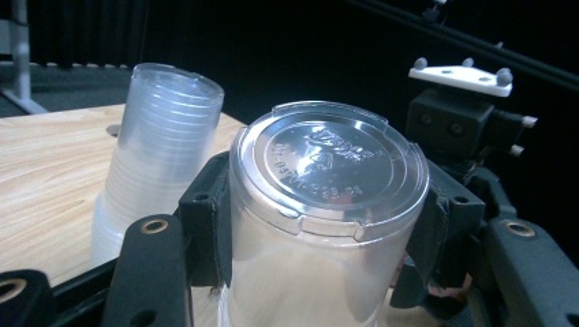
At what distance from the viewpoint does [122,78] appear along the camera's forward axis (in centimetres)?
224.8

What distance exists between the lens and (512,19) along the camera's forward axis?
89.2cm

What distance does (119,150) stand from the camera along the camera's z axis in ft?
0.551

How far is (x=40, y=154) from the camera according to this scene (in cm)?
34.5

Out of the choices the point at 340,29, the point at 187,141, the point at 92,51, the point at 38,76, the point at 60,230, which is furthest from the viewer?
the point at 92,51

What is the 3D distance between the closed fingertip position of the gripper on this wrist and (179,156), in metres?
0.090

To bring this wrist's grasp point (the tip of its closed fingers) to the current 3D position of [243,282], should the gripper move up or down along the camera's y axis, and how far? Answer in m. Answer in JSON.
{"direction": "down", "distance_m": 0.028}

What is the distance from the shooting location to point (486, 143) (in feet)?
0.573

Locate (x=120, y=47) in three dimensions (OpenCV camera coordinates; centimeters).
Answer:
(-130.0, -90.6, 228.1)

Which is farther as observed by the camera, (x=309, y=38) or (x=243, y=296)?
(x=309, y=38)

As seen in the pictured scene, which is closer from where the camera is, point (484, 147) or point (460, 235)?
point (460, 235)

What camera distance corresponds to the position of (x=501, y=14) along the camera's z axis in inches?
35.56

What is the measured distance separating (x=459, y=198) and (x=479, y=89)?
10.8 cm

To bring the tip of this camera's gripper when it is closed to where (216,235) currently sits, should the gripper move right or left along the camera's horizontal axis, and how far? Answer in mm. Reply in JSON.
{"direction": "left", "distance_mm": 29}

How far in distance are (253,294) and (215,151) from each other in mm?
437

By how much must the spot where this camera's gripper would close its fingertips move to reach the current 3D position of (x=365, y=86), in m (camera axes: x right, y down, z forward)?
(0.260, -0.277, 0.925)

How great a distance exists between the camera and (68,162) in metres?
0.351

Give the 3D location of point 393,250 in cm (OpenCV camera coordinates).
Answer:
(2.7, 2.3, 7.6)

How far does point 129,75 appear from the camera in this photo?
2.344m

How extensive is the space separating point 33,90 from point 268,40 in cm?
141.2

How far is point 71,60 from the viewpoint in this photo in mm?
2016

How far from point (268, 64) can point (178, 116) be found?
1058mm

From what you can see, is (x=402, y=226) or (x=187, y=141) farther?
(x=187, y=141)

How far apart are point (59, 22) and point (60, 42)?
5.00 inches

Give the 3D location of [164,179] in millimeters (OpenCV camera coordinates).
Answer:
(-70, 9, 168)

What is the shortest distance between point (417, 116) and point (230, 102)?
114.4cm

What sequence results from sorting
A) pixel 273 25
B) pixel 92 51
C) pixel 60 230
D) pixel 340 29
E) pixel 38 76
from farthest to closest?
pixel 92 51 > pixel 38 76 > pixel 273 25 > pixel 340 29 > pixel 60 230
